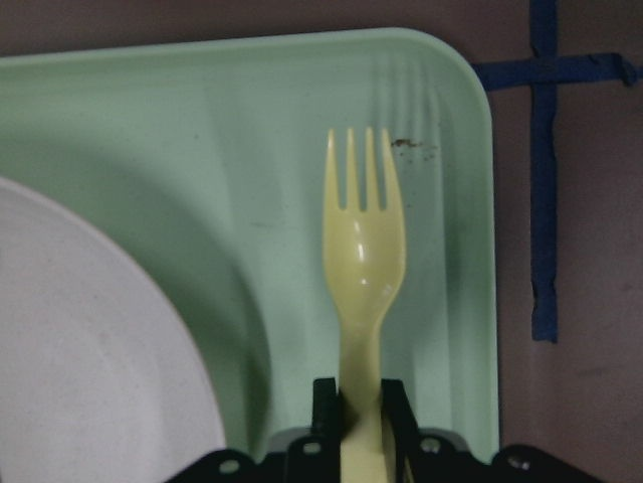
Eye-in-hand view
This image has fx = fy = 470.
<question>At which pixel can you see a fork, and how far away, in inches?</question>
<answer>(364, 261), 6 inches</answer>
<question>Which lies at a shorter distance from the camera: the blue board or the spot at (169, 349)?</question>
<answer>I don't see a blue board.</answer>
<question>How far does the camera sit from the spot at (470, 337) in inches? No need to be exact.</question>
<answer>7 inches.</answer>
